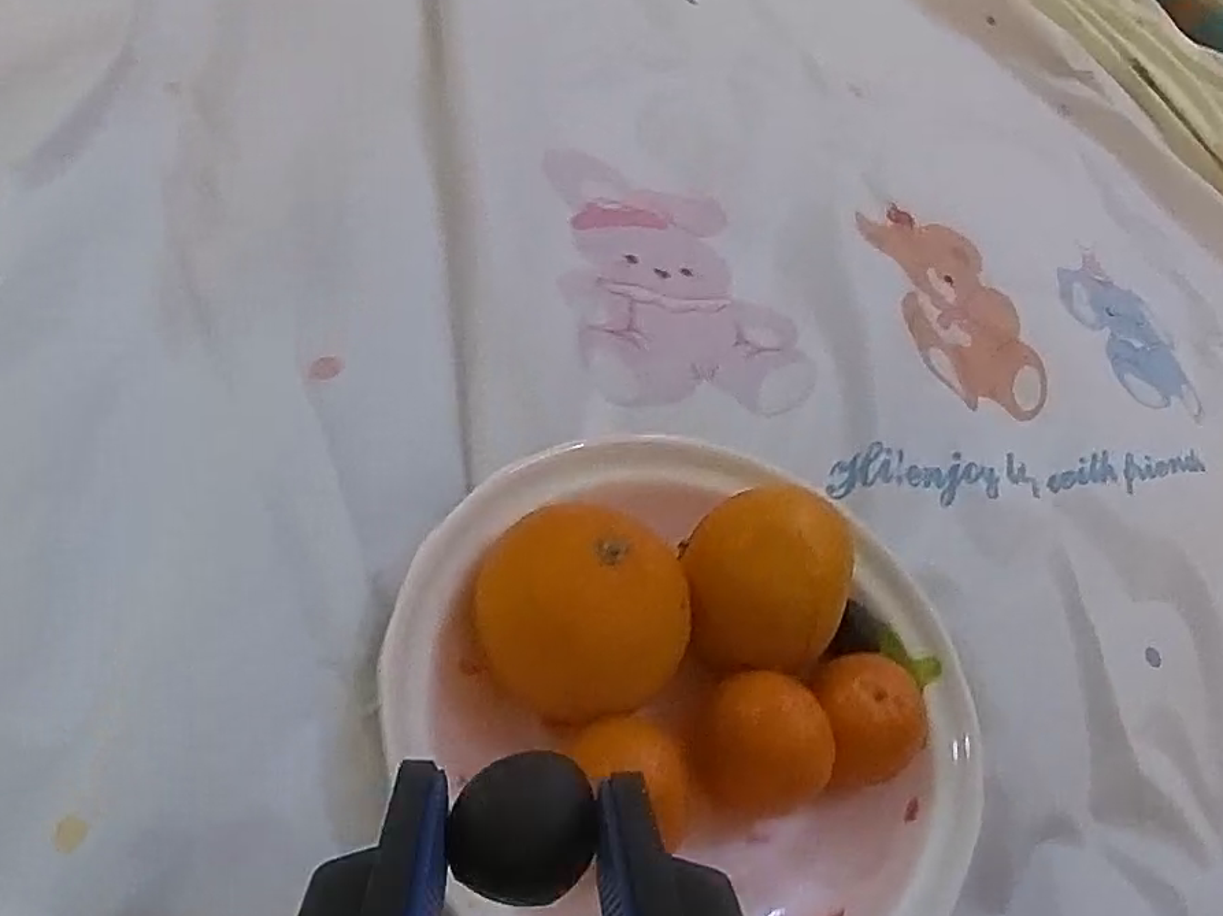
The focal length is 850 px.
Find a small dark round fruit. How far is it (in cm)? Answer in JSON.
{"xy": [523, 818], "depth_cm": 11.4}
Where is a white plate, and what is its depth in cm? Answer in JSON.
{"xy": [858, 879], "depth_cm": 24.0}
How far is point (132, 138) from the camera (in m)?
0.300
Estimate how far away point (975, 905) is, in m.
0.246
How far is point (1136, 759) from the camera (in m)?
0.277
